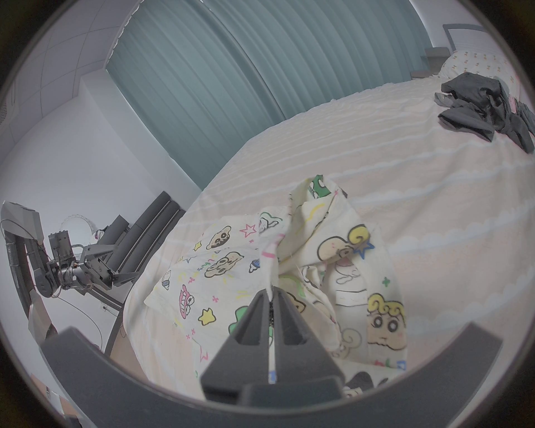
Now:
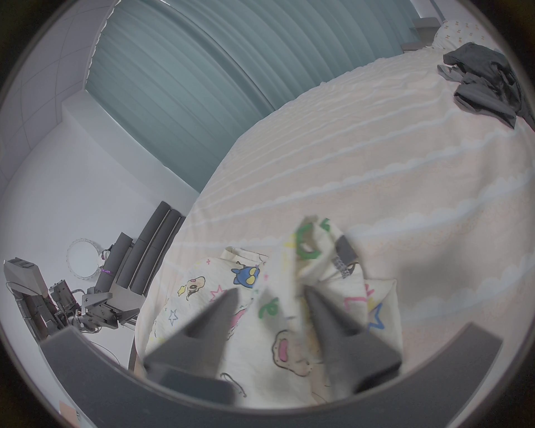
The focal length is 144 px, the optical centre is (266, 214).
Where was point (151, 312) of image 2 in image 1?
[147, 283]
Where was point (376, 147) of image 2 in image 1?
[370, 152]
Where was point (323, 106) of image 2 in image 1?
[332, 120]
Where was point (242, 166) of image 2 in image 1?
[255, 162]
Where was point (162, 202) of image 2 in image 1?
[163, 192]
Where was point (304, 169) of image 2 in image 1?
[312, 165]
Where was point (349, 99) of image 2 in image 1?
[354, 116]
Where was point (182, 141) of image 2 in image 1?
[193, 136]
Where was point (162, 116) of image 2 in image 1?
[178, 109]
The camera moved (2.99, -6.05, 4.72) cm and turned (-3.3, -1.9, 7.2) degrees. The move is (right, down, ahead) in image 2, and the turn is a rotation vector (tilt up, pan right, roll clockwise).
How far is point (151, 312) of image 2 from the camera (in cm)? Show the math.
In image 1: (147, 283)
Lens distortion: too large to triangulate
Depth by eye ≈ 30.4 cm
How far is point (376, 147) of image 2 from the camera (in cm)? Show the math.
In image 1: (370, 152)
Lens distortion: too large to triangulate
Depth by eye ≈ 16.8 cm
